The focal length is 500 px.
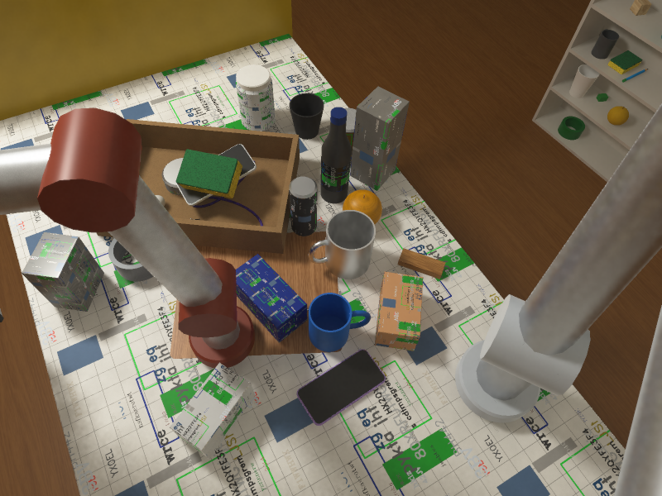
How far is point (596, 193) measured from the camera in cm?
210.5

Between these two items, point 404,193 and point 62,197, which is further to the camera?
point 404,193

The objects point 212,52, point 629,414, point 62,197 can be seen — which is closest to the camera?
point 62,197

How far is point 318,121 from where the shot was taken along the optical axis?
114.3cm

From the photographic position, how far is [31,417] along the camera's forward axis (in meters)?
1.547

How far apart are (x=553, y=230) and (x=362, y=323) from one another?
1.386 metres

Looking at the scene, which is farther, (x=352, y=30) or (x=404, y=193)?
(x=352, y=30)

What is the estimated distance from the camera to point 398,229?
1.056m

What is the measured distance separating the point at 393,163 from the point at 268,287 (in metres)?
0.413

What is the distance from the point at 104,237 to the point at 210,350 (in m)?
0.359

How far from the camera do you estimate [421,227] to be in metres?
1.061

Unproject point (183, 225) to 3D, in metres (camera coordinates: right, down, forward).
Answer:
(-0.283, -0.044, 0.960)

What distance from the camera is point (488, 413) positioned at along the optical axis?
0.824 m

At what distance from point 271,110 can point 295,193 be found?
0.325 m

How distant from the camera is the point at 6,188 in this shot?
492 mm

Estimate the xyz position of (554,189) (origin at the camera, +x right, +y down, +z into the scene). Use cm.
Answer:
(93.6, -24.5, 210.7)

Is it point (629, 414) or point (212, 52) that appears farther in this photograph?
point (629, 414)

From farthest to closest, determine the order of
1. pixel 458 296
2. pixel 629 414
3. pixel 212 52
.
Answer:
pixel 629 414, pixel 212 52, pixel 458 296

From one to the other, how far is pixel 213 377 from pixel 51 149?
0.446 metres

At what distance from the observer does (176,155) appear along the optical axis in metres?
1.144

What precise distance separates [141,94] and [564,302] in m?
1.089

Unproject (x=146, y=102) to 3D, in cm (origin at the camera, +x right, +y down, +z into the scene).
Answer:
(-45.4, -36.0, 123.8)

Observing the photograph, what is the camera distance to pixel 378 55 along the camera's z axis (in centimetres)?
254.6
